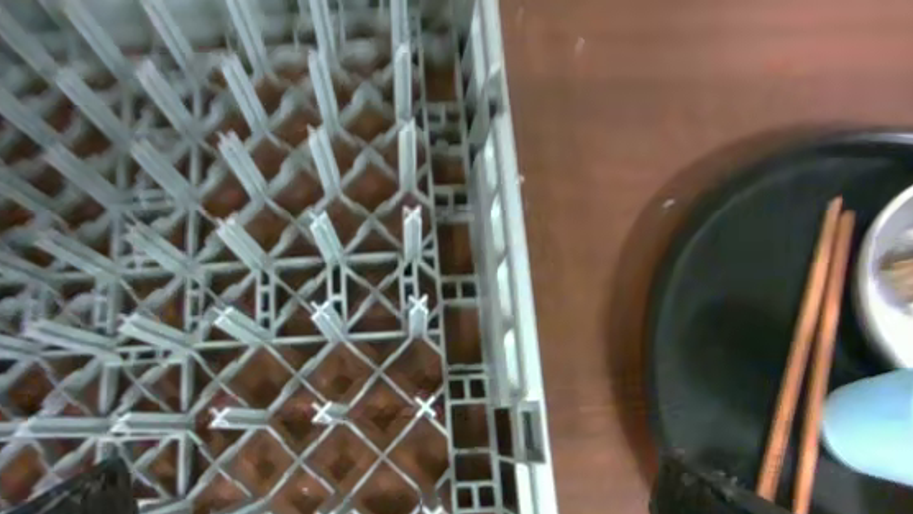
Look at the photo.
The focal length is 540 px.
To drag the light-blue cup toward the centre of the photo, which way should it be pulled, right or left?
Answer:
Left.
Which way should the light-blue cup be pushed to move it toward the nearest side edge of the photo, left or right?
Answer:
Right.
